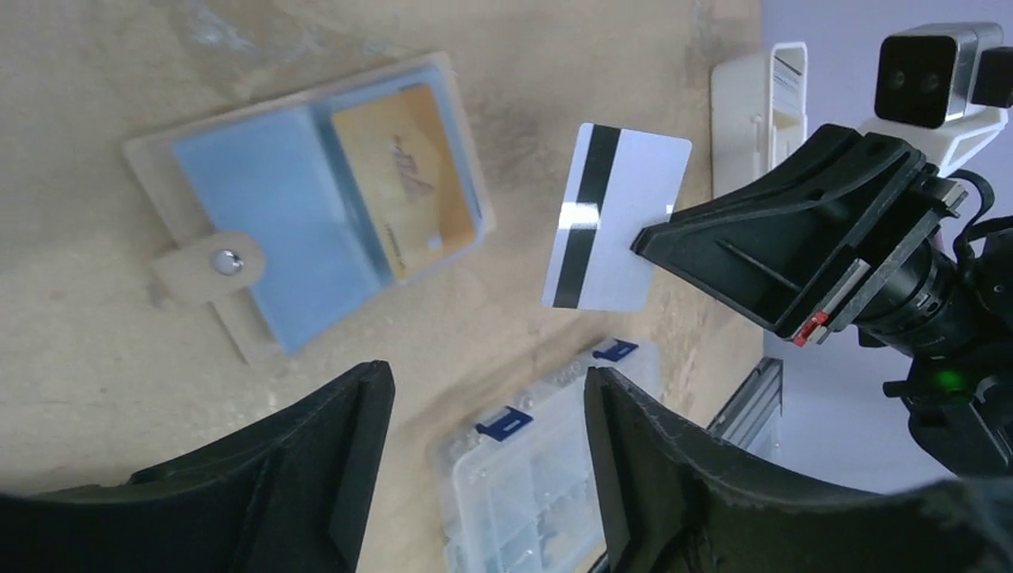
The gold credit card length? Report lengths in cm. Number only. 8.4
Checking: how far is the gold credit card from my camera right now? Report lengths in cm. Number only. 24.8
